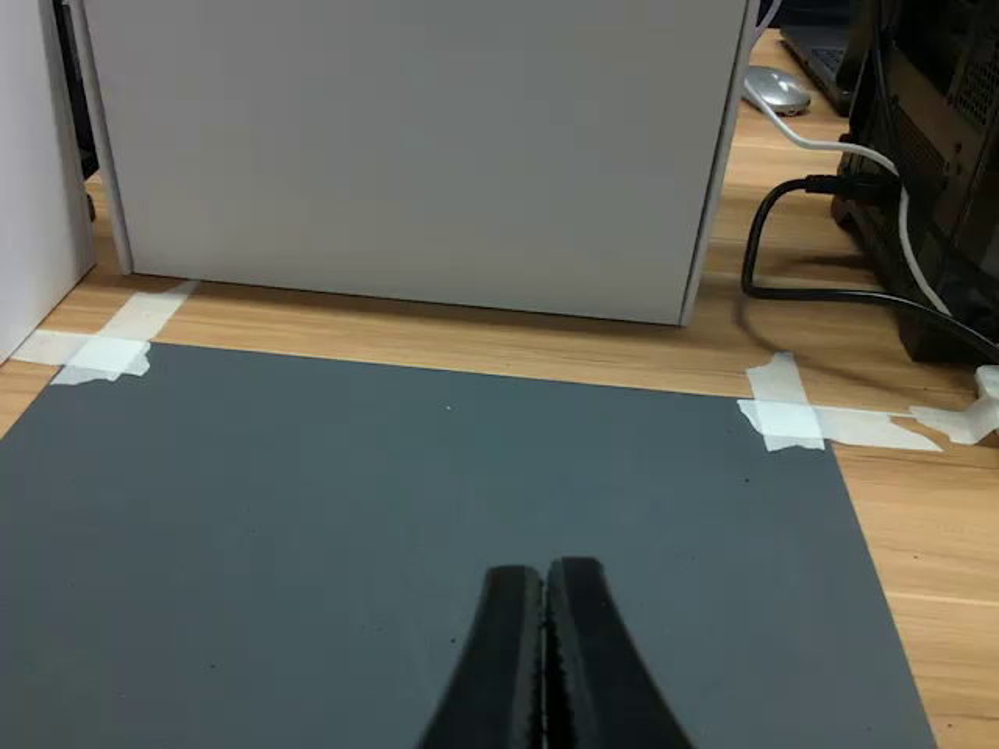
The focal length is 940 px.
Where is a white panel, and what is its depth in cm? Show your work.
Position in the image: (415, 150)
Edge pixels: (102, 163), (726, 163)
Span in the image = 726 − 102 = 624 px
Physical span ≈ 35.3 cm
Depth = focal length × physical span / span in the image = 940 × 35.3 / 624 = 53.2 cm
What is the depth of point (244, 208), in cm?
55.7
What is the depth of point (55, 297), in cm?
55.2
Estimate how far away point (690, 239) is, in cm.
55.0
